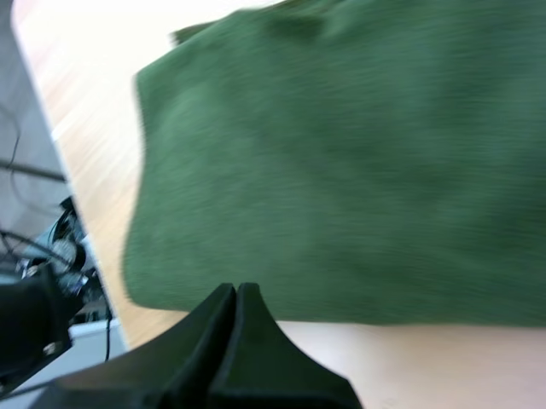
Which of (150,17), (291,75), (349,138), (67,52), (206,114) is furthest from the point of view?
(67,52)

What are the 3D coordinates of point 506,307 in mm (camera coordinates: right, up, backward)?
(93, -40, -132)

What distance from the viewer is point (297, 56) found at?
7.74 inches

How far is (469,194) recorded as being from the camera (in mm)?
147

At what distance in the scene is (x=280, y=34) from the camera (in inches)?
8.03

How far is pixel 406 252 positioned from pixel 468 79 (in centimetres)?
8.7

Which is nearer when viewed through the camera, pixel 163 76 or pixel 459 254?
pixel 459 254

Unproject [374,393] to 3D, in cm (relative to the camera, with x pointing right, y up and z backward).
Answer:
(4.9, -9.3, -16.5)

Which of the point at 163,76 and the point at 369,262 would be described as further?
the point at 163,76

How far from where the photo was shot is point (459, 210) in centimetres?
14.7

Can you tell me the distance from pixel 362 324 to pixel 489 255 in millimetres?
64

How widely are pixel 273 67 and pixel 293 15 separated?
37mm

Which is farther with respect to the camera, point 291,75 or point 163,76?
point 163,76

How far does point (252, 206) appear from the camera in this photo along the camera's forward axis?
19.2cm

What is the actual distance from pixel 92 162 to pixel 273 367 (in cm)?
28.4

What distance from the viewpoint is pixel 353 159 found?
0.565 ft

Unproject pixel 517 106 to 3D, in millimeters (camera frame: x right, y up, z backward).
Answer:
(106, 44, -144)

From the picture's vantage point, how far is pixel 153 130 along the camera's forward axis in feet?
0.79

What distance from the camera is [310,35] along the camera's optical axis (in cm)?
19.5

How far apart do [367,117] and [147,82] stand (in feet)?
0.56

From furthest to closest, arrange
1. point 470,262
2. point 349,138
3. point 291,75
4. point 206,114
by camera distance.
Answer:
1. point 206,114
2. point 291,75
3. point 349,138
4. point 470,262

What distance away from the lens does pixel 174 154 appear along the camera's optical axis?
0.743 ft

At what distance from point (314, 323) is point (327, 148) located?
96 millimetres
